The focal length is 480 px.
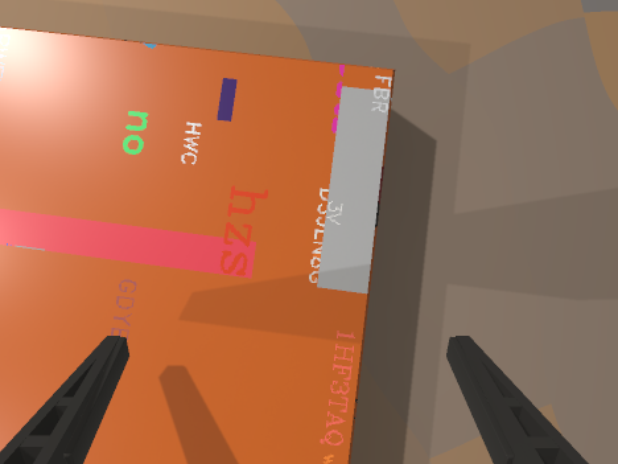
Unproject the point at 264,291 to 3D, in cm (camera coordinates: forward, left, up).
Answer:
(14.0, 1.3, -1.8)

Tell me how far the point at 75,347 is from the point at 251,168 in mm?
75

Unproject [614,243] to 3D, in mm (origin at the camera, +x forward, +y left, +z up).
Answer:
(171, -105, -4)

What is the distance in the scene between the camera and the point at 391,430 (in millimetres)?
163

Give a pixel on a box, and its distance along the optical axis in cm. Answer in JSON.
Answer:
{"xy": [111, 233], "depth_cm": 14.1}

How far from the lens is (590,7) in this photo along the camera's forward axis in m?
0.180

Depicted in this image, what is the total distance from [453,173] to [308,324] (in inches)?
3.05

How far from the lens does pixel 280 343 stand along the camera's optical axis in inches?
5.46

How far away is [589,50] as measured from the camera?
178 mm

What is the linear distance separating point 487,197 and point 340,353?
7.9cm

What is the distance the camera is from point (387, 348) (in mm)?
166

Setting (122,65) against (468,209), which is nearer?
(122,65)

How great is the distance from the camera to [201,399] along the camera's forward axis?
0.136 meters

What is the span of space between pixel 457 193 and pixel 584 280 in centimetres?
5.2

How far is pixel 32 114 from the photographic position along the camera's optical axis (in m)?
0.144

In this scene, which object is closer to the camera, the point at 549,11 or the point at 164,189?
the point at 164,189

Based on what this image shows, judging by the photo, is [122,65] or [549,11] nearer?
[122,65]

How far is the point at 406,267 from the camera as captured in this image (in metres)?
0.169
